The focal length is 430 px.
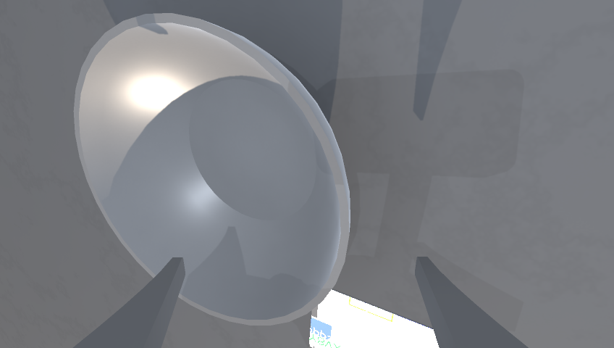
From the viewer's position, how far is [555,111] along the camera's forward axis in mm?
137

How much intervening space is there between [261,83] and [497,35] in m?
0.09

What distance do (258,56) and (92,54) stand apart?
0.241ft

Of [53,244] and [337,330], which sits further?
[53,244]

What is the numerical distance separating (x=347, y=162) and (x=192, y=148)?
80 mm

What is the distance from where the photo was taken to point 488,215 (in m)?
0.16

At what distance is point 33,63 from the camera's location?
9.77 inches

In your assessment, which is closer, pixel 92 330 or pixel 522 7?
pixel 522 7

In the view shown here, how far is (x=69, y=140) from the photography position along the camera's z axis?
263mm

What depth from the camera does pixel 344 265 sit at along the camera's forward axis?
0.20 m

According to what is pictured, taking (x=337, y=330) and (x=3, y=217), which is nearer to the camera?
(x=337, y=330)

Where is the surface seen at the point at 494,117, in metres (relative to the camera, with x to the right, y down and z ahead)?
(0.063, -0.019, 0.146)

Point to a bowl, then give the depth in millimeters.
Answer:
[213, 167], 210 millimeters

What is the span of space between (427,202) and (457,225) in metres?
0.01

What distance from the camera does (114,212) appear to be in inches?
7.95

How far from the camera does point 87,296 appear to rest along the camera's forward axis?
336 millimetres

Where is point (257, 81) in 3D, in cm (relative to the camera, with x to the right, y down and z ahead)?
(-2.0, -3.8, 17.6)

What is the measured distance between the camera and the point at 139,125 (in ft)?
0.65
